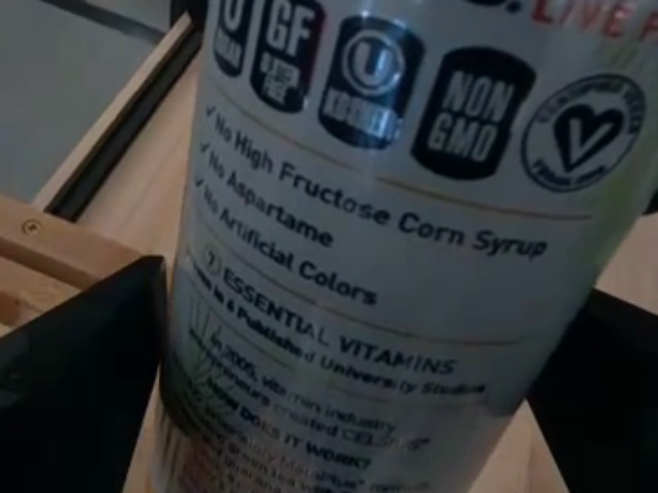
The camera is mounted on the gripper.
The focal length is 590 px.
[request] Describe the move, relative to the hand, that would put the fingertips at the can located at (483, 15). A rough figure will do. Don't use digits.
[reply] Right: one centimetre, then up: five centimetres, then back: four centimetres
